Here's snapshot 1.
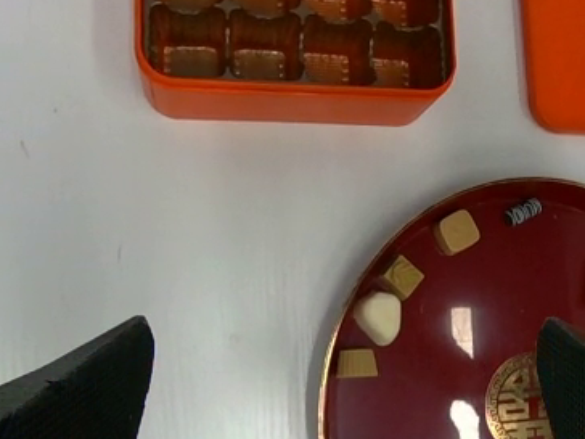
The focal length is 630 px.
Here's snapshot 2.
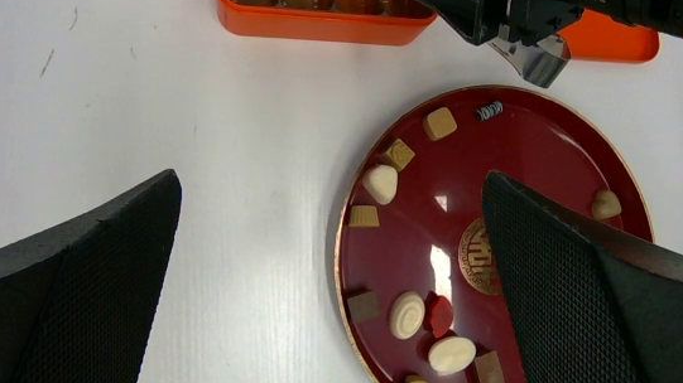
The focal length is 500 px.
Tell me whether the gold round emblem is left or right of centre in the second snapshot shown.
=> right
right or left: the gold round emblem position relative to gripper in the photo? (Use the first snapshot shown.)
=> right
